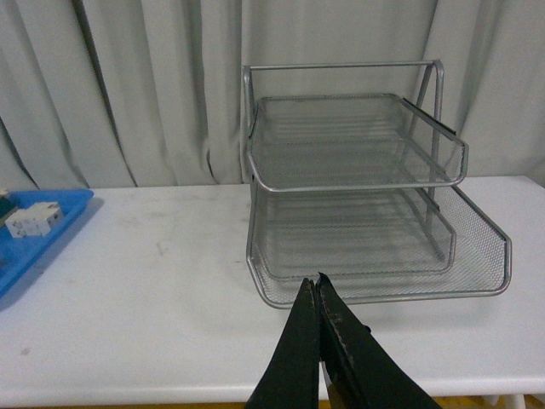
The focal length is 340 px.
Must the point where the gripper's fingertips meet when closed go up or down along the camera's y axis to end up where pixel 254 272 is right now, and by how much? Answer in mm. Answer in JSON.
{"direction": "down", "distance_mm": 39}

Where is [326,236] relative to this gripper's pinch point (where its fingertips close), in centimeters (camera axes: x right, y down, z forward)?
(8.3, 2.5, 47.7)

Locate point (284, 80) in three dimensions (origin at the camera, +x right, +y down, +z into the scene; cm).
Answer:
(2.2, -23.5, 62.1)

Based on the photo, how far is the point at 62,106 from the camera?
0.625 metres

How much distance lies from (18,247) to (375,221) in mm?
622

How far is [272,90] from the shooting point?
2.064 ft

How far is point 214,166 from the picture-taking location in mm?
708

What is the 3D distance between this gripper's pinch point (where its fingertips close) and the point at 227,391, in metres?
0.313

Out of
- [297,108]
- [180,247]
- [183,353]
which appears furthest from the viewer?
[297,108]

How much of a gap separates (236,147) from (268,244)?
22.6 cm

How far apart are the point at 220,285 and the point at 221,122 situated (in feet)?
1.039

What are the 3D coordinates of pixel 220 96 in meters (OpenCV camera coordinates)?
(-0.094, -0.202, 0.611)

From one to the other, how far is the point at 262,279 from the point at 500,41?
0.588 m

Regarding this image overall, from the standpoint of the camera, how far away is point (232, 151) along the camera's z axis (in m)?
0.685

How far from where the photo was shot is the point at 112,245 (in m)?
0.571

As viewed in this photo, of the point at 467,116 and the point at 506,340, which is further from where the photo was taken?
the point at 467,116

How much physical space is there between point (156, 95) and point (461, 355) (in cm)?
62.4

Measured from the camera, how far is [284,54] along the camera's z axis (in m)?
0.596

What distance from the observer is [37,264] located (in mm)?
532

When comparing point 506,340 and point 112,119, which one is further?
point 112,119

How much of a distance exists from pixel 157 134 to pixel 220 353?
0.454 m

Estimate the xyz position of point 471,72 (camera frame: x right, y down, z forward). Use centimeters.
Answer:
(36.7, -25.1, 62.1)

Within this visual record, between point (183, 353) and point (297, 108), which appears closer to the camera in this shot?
point (183, 353)

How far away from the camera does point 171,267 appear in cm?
52.1

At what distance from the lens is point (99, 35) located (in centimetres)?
56.2

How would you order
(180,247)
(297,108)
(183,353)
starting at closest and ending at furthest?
(183,353)
(180,247)
(297,108)

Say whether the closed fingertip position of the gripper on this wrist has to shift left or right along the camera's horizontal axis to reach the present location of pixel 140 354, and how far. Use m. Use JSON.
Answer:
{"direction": "left", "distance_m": 0.161}
